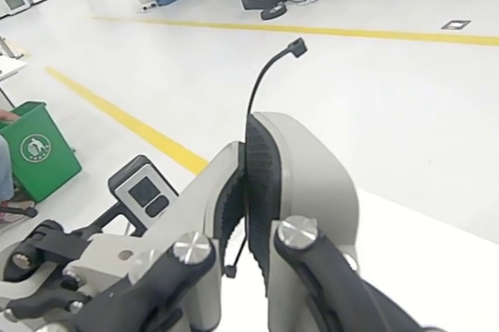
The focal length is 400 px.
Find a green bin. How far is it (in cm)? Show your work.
Location: (43, 159)
Endpoints: (18, 120), (57, 188)
Span in the image = sqrt((57 - 18)^2 + (188 - 120)^2) = 78 px
Physical span: about 43.8 cm
Distance from the camera = focal length * physical span / span in the image = 400 * 43.8 / 78 = 224.6 cm
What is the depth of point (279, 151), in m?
0.104
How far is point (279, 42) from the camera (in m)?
2.982
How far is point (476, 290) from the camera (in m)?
0.381
